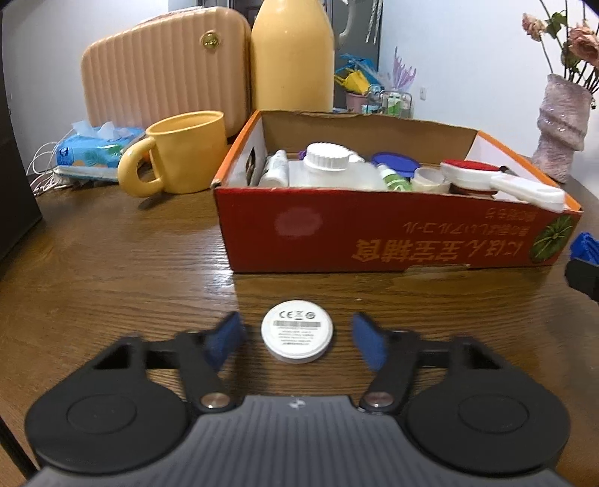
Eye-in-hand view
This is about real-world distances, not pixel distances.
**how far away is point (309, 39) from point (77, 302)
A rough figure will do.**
43 cm

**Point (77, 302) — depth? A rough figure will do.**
17 cm

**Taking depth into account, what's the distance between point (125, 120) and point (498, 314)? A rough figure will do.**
56 cm

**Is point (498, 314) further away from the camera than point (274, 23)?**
no

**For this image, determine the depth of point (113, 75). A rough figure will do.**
32 cm

